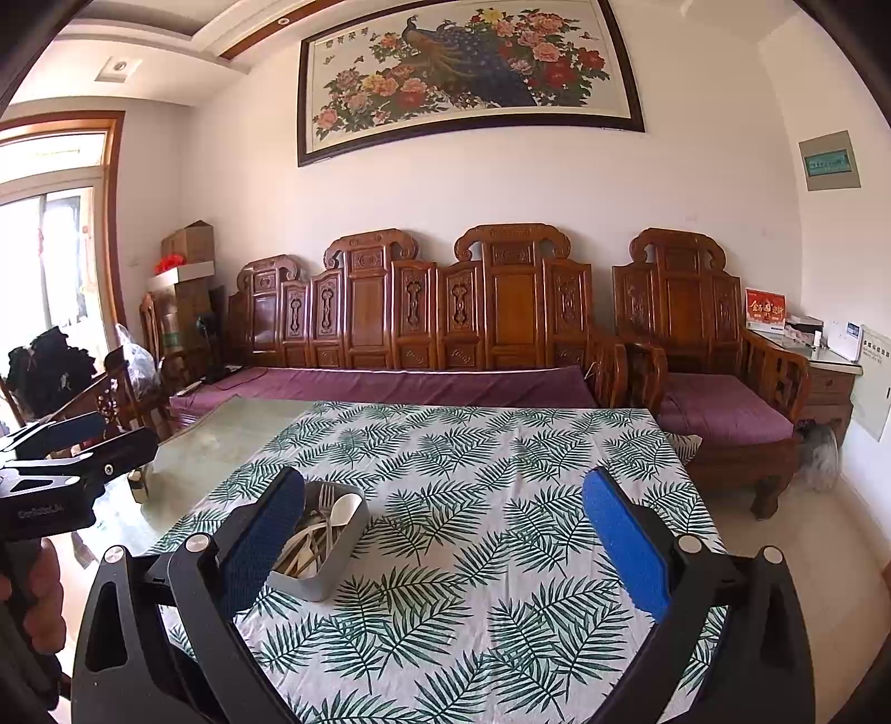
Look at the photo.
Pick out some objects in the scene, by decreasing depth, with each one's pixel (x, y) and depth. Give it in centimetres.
cardboard box: [195, 241], 170.2 cm
cardboard box: [179, 306], 159.5 cm
wooden sofa: [513, 297], 146.5 cm
wooden armchair: [693, 363], 125.8 cm
purple seat cushion: [565, 387], 124.8 cm
purple seat cushion: [720, 409], 89.7 cm
fork: [327, 492], 54.1 cm
white spoon: [344, 507], 51.6 cm
green leaf tablecloth: [479, 586], 39.6 cm
gray plastic tray: [319, 587], 36.5 cm

